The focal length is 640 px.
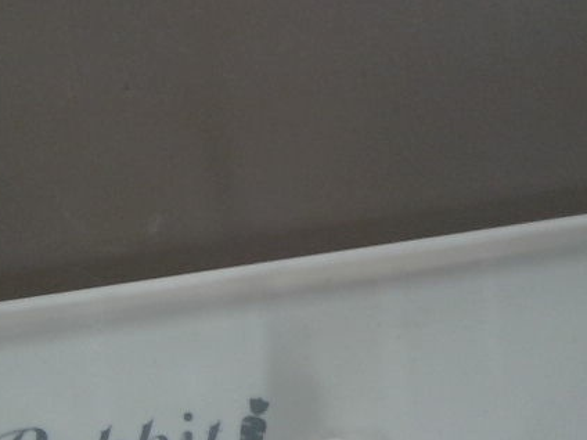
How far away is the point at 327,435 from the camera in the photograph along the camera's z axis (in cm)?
17.6

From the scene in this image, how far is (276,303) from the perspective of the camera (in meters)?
0.18

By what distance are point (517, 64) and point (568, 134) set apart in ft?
0.08

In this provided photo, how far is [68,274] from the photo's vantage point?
17.7 cm

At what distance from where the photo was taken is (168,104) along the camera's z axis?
0.598 ft

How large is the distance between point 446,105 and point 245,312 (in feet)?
0.27

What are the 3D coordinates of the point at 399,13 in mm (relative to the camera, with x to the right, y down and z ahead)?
(30, -59, 189)

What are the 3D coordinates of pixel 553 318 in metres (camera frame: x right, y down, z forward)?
(0.073, 0.028, 0.184)

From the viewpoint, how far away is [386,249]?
17.9cm

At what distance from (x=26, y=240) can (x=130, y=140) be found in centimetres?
4.0

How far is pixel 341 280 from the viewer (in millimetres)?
180

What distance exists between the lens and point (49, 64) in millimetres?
181

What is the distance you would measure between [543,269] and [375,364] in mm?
55

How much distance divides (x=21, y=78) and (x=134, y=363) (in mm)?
86

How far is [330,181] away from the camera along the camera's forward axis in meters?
0.18

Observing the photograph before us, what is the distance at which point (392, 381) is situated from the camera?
7.03 inches

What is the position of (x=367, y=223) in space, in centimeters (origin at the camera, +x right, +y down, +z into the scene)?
(2.1, 0.1, 18.4)

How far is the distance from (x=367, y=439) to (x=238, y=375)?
0.04 meters
